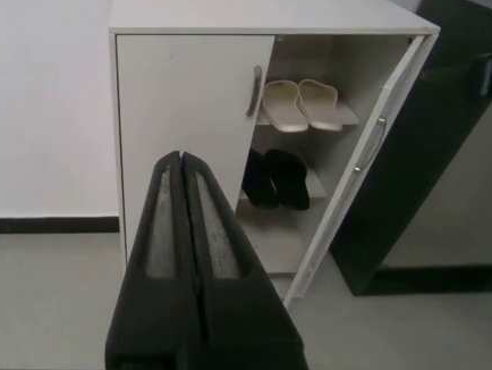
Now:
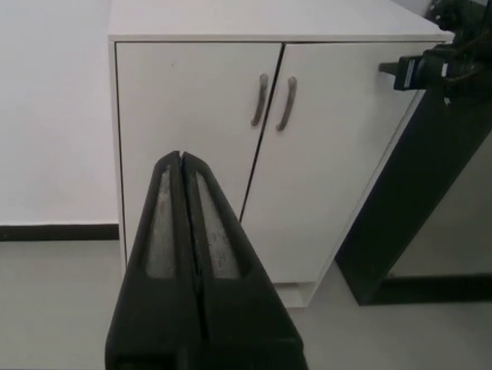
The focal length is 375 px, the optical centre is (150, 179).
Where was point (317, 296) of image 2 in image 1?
[313, 286]
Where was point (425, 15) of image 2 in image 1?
[415, 10]
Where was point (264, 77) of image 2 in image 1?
[258, 69]
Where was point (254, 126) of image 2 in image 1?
[249, 116]
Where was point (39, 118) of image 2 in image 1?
[41, 112]
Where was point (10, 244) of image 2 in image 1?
[12, 237]
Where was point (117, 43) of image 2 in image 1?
[117, 36]
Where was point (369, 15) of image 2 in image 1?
[359, 10]
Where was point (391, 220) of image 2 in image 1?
[384, 212]
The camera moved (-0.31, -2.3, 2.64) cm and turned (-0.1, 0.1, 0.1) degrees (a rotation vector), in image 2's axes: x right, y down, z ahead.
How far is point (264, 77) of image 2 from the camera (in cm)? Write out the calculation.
Same point in image 1: (258, 69)
Lens distortion: small
Corrected for the turn = (258, 69) rotated by (0.1, -0.1, -0.1) degrees = (257, 68)
Parallax in y = 68 − 77 = -9 px, too small to triangulate
Depth by eye ≈ 59.9 cm
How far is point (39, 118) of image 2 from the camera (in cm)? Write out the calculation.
Same point in image 1: (41, 112)
Lens distortion: small
Corrected for the turn = (41, 112) rotated by (0.1, -0.1, -0.1) degrees = (40, 111)
Parallax in y = 111 − 118 = -7 px, too small to triangulate
Depth by eye ≈ 97.7 cm
